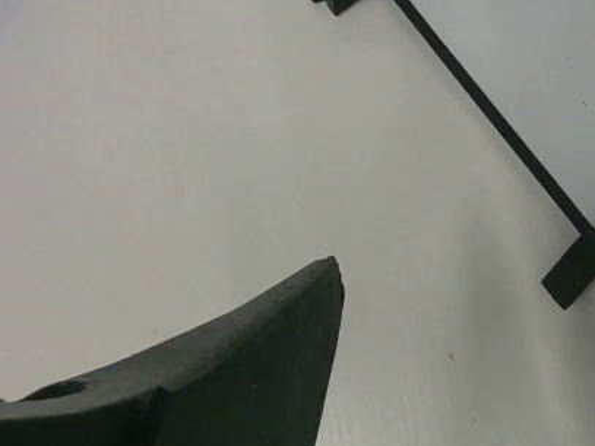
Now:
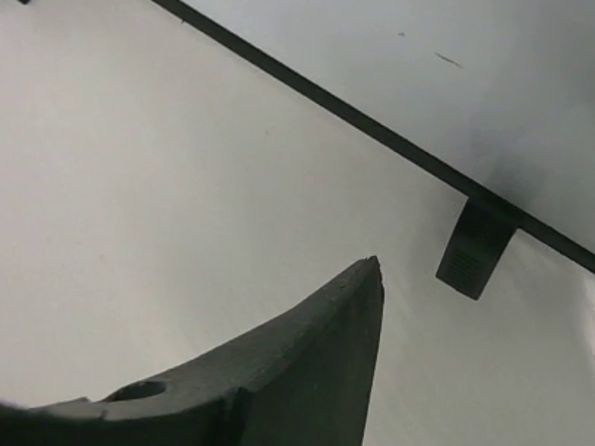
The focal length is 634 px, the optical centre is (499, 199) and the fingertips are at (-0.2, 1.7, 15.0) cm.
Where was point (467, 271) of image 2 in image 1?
[563, 287]
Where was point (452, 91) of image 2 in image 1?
out of view
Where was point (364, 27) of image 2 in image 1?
[562, 94]
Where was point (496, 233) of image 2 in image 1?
out of view
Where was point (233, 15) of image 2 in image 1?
[483, 56]
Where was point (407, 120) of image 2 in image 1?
[561, 162]
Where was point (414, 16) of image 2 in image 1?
out of view
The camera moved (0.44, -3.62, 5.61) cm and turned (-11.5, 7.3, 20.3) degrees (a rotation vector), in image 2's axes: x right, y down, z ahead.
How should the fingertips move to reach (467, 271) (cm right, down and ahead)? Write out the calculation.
Same point in image 1: (563, 287)
Lens distortion: small
Corrected for the turn = (563, 287) rotated by (11.5, -7.3, -20.3) degrees = (487, 148)
Parallax in y = 148 − 271 = -123 px
Pixels from centre = 148 − 199 = -51 px
Depth = (focal length × move down − pixels from centre × move ahead) / parallax = (634 × (-3.62) − (-51) × 5.61) / (-123) = (-2295.08 − (-286.11)) / (-123) = -2008.97 / (-123) = 16.3 cm
Right of the camera = (x − centre x) × depth / focal length = (467 − 499) × 16.3 / 634 = -0.8 cm
Down from the camera = (y − centre y) × depth / focal length = (271 − 199) × 16.3 / 634 = 1.9 cm
From the fingertips = (right, down, depth) − fingertips = (-0.8, 1.9, 16.3) − (-0.2, 1.7, 15.0) = (-0.6, 0.2, 1.3) cm
Between the fingers? maybe
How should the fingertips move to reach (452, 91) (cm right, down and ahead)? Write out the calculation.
Same point in image 1: out of view, so can't triangulate
Depth by eye ≈ 14.2 cm
Right of the camera = (x − centre x) × depth / focal length = (452 − 499) × 14.2 / 634 = -1.1 cm
Down from the camera = (y − centre y) × depth / focal length = (91 − 199) × 14.2 / 634 = -2.4 cm
From the fingertips = (right, down, depth) − fingertips = (-1.1, -2.4, 14.2) − (-0.2, 1.7, 15.0) = (-0.9, -4.1, -0.8) cm
Between the fingers? no
